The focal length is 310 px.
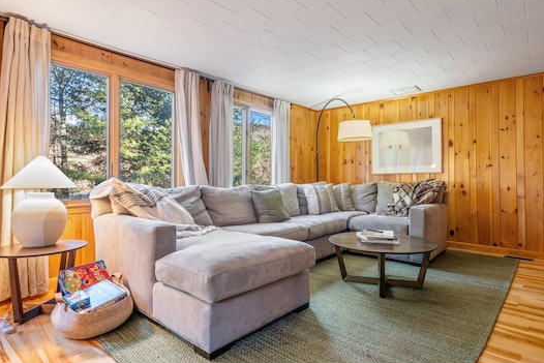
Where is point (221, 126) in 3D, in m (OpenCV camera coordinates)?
(-0.63, -0.69, 3.90)

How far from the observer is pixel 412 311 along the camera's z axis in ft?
6.94

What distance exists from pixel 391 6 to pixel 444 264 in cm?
261

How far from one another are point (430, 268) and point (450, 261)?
0.46 metres

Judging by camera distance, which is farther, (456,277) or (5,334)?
(456,277)

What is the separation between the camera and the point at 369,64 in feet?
11.0

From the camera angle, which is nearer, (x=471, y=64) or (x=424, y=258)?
(x=424, y=258)

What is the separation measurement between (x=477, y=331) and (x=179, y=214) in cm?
230

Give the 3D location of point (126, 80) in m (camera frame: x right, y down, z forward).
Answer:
(-1.50, -1.05, 3.25)

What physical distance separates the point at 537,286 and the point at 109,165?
409cm

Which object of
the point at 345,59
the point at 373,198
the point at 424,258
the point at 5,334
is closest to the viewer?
the point at 5,334

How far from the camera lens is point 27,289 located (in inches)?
97.7

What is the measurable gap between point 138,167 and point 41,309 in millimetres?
1562

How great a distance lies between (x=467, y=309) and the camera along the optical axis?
7.03ft

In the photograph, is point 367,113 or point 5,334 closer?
point 5,334

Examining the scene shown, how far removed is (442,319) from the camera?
6.58ft

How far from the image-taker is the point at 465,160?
4.12 metres

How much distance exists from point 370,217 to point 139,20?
3.10 meters

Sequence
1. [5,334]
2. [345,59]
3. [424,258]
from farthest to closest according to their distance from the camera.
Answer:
[345,59] → [424,258] → [5,334]

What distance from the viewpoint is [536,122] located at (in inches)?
143

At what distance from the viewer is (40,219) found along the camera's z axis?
212 centimetres

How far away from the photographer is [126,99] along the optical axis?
328 cm

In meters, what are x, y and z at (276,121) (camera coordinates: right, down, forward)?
(0.08, -0.93, 4.80)
